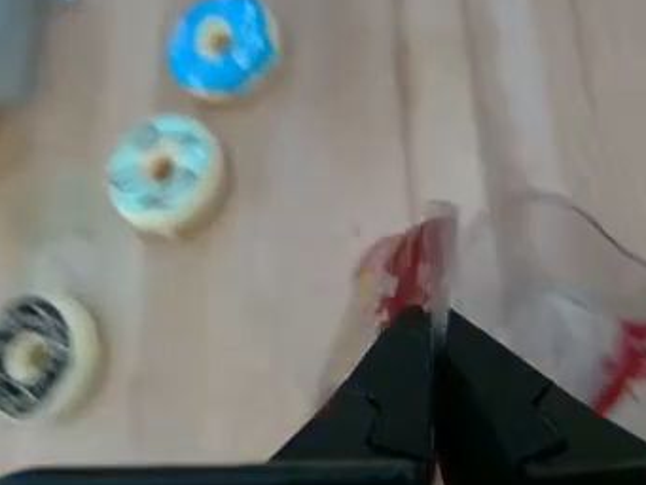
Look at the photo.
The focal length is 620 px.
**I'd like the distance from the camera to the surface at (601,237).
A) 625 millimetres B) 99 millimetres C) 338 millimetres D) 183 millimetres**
C)

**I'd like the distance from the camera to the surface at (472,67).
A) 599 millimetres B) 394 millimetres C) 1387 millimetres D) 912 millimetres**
B)

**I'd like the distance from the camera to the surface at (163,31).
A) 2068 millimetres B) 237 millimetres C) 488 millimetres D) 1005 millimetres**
C)

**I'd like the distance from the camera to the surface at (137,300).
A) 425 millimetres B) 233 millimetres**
A)

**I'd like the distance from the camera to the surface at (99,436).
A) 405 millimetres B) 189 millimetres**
A)

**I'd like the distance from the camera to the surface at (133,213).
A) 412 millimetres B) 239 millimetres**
A)

